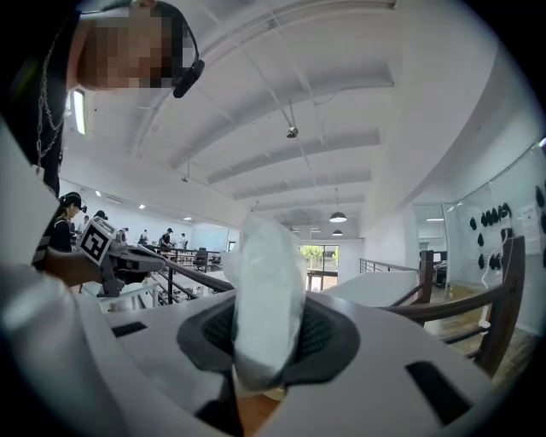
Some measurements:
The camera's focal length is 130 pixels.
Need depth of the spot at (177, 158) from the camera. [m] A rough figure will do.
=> 3.1 meters
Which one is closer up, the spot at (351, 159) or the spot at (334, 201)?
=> the spot at (351, 159)
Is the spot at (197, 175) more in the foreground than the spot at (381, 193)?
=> no
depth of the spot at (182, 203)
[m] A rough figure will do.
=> 4.0 meters
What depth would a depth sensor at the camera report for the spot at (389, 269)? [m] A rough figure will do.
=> 2.5 meters
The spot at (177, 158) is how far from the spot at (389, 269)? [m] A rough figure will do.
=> 6.5 meters
